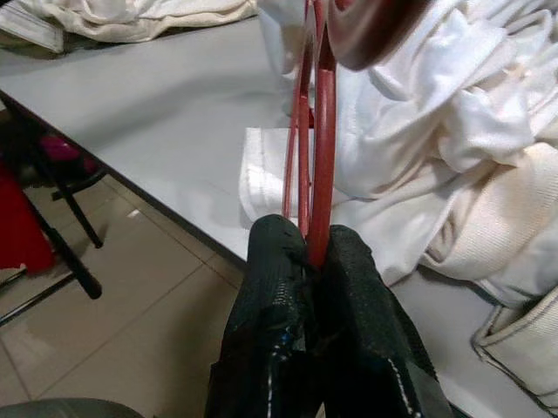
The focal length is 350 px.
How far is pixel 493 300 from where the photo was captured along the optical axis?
0.20 meters

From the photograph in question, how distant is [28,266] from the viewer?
1024 millimetres

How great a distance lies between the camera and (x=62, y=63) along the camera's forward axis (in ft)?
1.86

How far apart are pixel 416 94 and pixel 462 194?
5.8cm

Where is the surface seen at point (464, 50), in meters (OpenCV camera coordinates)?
(0.089, -0.080, 0.175)

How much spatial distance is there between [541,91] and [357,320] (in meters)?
0.21

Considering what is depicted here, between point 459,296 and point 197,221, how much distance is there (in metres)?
0.19

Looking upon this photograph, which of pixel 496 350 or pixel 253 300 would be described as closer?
pixel 253 300

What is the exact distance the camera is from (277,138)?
0.27 meters

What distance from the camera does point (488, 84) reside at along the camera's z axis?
17.6 centimetres

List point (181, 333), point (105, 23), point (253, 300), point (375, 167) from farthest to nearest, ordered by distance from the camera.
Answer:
point (181, 333) > point (105, 23) > point (375, 167) > point (253, 300)

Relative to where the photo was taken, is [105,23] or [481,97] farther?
[105,23]

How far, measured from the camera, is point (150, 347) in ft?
2.91

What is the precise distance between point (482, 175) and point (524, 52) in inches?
3.67

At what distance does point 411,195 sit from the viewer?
0.20 metres

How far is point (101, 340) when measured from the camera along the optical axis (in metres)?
0.91

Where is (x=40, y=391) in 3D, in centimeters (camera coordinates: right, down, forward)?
(-59.1, 43.7, 84.5)

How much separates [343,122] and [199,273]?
2.905 feet

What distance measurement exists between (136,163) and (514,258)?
31.0cm

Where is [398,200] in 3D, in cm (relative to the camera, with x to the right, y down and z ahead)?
(6.5, -0.5, 20.5)

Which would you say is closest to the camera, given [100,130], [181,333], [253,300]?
[253,300]

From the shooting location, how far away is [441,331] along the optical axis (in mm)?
189

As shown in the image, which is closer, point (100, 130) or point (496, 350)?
point (496, 350)
